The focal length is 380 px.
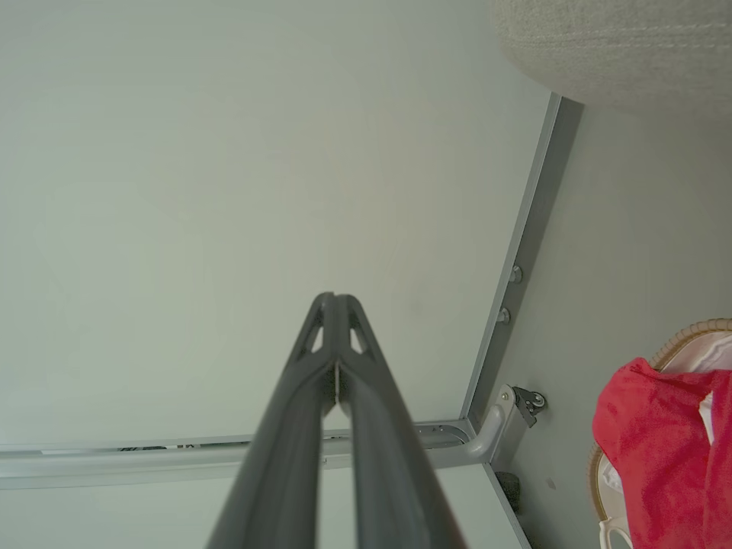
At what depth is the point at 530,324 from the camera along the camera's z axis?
0.830m

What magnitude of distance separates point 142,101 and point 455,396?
2.934ft

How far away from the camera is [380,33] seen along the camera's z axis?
544 mm

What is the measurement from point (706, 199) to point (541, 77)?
12.76 inches

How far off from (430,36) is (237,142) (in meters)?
0.331

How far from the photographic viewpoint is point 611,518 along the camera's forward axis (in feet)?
1.457

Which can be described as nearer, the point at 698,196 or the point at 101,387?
the point at 698,196

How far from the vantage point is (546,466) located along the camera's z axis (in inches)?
30.74

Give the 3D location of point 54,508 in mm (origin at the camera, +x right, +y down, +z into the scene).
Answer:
(-602, 458, 640)

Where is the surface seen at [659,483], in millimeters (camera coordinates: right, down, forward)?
(274, 196, 368)

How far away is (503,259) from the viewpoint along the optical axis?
2.538ft

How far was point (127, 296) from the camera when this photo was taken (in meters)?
0.662

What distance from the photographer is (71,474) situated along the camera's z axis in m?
0.704

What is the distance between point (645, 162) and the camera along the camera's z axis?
1.845 feet

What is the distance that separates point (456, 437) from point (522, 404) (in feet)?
0.824

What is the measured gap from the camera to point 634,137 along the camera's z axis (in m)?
0.578

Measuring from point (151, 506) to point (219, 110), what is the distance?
2.447ft

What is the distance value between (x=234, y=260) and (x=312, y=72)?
1.127 feet

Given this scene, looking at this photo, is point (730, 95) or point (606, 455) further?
point (606, 455)

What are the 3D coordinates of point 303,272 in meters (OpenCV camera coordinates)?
(-0.119, -0.003, 0.708)

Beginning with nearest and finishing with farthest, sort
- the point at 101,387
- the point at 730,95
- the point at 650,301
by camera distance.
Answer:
the point at 730,95 → the point at 650,301 → the point at 101,387

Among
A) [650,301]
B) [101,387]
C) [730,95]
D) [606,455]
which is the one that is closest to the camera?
[730,95]

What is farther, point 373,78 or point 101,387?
point 101,387
